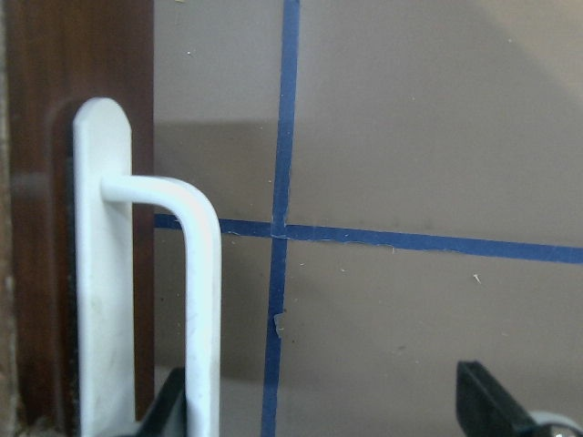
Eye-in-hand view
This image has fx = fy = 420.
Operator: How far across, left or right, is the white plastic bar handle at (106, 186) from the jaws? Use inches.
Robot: 2.5 in to the left
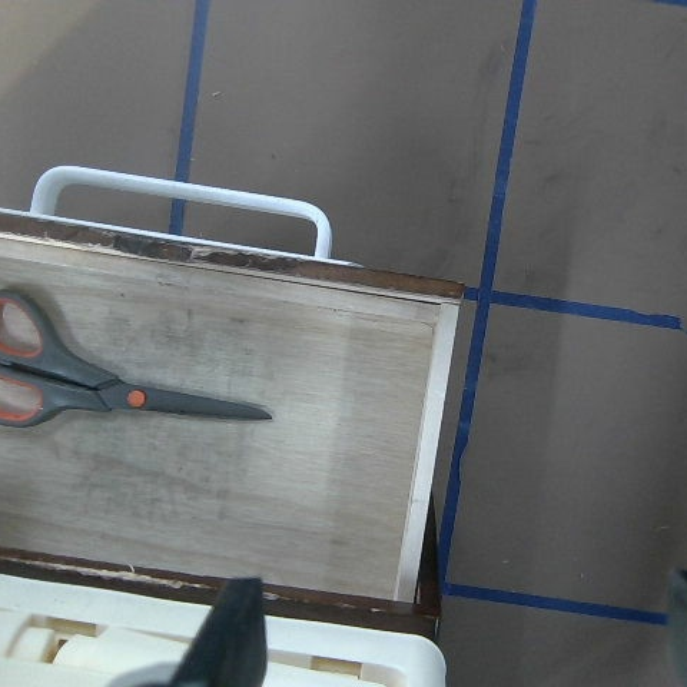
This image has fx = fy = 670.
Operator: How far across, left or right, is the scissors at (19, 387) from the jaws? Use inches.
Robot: 9.9 in to the left
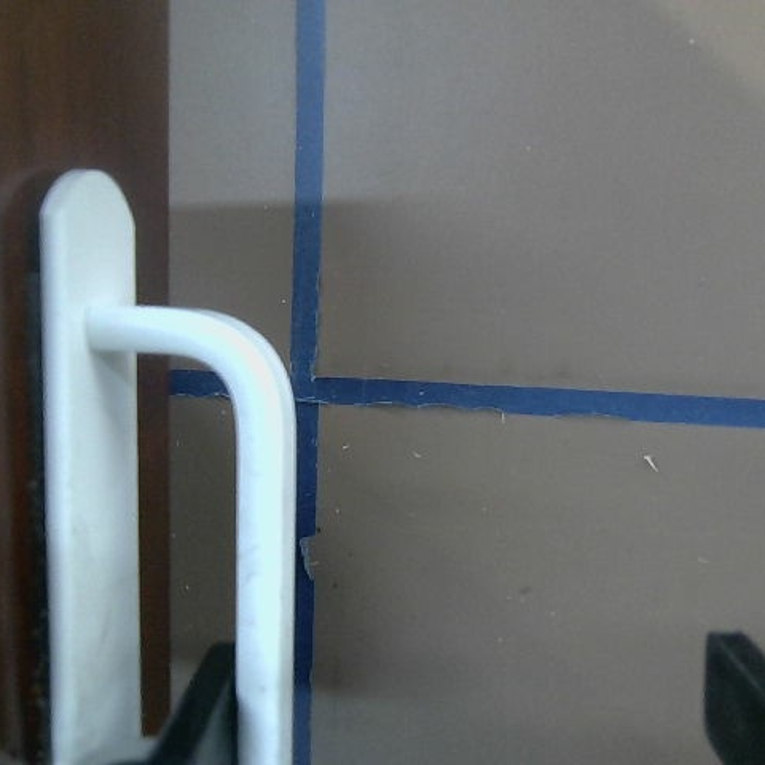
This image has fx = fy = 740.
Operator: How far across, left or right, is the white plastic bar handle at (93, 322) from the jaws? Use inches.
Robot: 2.5 in to the left
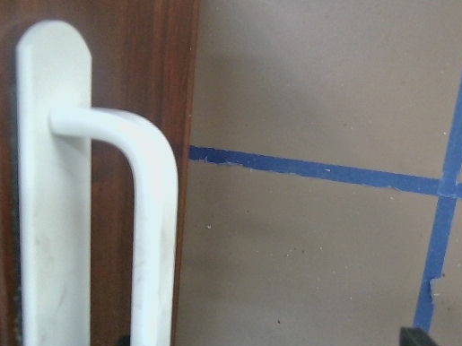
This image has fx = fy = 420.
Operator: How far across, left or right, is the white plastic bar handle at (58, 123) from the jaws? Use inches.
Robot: 2.5 in to the left
